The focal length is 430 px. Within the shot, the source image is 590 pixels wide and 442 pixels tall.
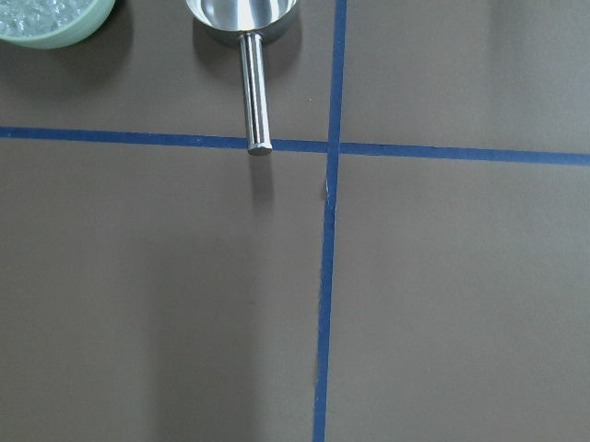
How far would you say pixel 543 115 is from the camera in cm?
37.3

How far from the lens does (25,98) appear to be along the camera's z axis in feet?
1.245

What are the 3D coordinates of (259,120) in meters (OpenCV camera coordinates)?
(-0.027, -0.075, 0.320)

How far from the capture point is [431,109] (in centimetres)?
37.4

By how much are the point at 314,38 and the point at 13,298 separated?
0.349 metres

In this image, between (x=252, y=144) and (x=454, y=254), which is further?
(x=454, y=254)

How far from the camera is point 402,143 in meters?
0.373

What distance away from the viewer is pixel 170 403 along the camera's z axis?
362 mm

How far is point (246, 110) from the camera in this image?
0.325 meters

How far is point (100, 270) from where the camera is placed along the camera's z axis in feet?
1.213

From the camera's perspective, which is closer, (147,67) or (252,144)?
(252,144)

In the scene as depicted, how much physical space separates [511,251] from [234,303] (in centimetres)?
24.2

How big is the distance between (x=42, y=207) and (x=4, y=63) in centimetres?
13.6

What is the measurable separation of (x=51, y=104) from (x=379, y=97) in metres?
0.292

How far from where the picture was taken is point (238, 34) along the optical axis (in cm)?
33.4

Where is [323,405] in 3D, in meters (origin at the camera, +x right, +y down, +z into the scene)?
(0.023, 0.158, 0.360)

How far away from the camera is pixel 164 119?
37.7 centimetres

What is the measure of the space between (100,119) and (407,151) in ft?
0.893

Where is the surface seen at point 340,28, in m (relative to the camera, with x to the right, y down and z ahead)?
(0.040, -0.171, 0.380)

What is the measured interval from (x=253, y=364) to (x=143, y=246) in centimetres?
13.9
